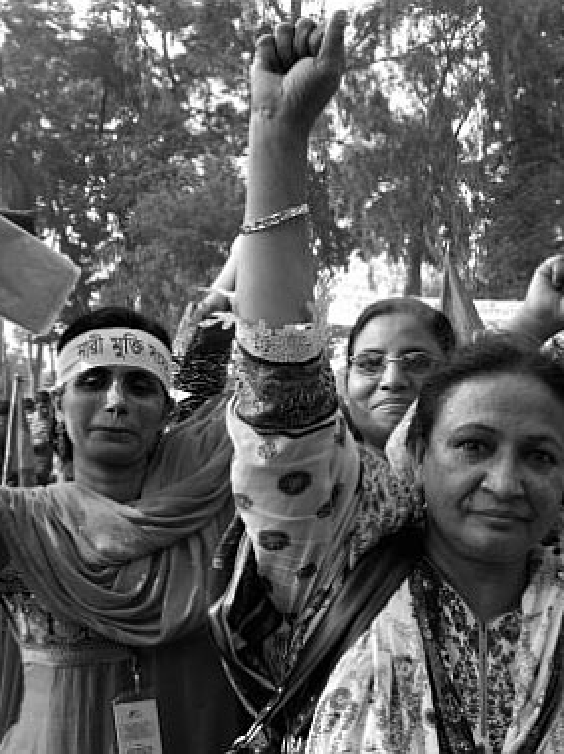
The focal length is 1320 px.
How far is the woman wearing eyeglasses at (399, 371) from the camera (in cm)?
294.9
